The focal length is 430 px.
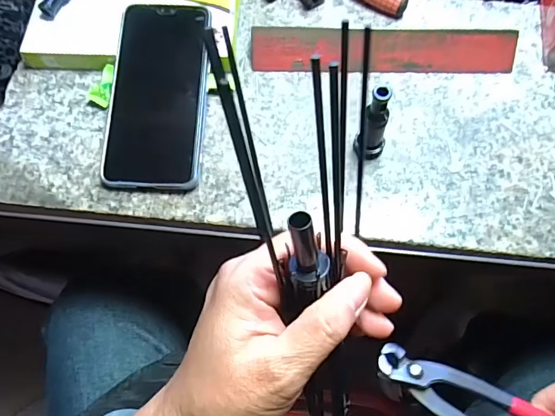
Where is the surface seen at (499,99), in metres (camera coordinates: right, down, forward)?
(0.195, -0.095, 0.362)

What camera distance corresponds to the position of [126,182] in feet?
1.090

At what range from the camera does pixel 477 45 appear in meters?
0.362

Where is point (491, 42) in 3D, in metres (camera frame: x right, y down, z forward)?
(0.187, -0.144, 0.360)

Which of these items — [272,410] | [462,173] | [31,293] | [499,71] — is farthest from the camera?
[31,293]

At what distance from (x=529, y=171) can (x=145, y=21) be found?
0.340 metres

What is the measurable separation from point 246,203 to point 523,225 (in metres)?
0.214

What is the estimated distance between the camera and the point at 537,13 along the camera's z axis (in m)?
0.399

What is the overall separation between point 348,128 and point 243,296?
0.691 ft

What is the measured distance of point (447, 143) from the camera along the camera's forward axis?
34.7cm

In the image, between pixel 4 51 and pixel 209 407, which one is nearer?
pixel 209 407

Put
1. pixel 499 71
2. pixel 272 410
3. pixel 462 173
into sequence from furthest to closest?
pixel 499 71 → pixel 462 173 → pixel 272 410

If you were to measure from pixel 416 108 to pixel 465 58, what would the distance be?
2.60 inches

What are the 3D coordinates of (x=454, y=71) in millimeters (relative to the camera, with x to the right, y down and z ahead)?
(159, -122, 374)

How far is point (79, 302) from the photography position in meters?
0.448

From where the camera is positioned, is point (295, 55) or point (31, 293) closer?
point (295, 55)

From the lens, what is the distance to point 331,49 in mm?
370

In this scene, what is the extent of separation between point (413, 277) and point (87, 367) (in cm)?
60.4

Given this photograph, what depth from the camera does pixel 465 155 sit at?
0.343 metres

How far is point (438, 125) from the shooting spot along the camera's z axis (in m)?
0.353

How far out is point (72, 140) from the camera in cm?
35.8

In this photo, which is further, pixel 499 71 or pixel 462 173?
pixel 499 71

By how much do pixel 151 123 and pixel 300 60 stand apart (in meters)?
0.139
